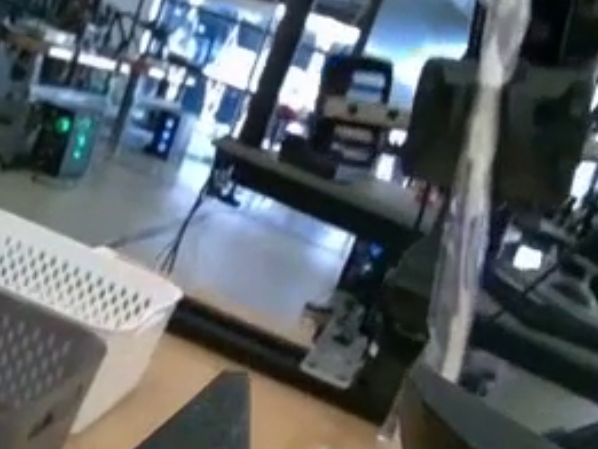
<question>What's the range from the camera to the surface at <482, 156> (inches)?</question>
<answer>Looks like 11.5 inches.</answer>
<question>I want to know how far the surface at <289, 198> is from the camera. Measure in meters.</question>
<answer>1.225 meters or so.</answer>
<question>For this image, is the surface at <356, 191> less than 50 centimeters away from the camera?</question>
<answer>No</answer>
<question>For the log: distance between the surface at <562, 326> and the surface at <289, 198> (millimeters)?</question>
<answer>They're about 460 millimeters apart.</answer>
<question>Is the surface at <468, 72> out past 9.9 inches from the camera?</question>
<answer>Yes</answer>
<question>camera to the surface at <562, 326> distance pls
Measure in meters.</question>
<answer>It's roughly 1.071 meters from the lens.</answer>
